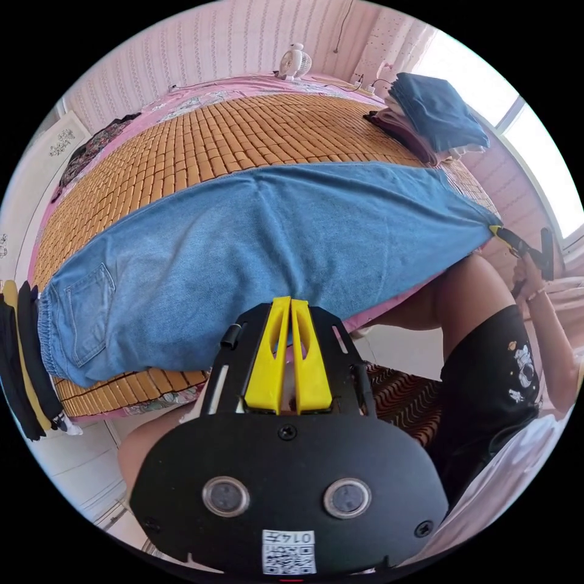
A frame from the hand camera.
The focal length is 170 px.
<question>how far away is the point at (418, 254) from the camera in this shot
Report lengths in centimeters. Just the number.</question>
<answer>23.2</answer>
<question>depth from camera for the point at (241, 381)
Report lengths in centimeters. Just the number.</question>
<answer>6.6</answer>
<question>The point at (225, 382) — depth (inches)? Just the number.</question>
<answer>2.6</answer>
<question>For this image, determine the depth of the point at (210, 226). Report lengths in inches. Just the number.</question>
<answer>7.5</answer>
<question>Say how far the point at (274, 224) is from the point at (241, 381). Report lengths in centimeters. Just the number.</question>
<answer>18.8</answer>
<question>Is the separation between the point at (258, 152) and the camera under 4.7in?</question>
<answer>No.</answer>
